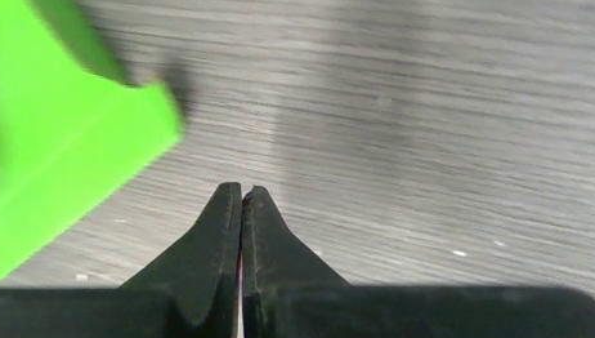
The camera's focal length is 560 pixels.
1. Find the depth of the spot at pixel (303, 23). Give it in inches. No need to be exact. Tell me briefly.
Maybe 6 inches.
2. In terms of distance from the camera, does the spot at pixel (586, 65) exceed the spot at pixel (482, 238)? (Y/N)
N
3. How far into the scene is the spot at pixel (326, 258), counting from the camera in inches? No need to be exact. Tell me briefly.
7 inches.
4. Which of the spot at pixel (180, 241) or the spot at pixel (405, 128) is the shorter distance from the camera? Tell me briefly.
Closer: the spot at pixel (180, 241)
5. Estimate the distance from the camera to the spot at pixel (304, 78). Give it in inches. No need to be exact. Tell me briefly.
Maybe 7 inches.
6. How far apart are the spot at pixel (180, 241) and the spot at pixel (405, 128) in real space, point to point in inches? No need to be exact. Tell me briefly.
Around 3 inches.
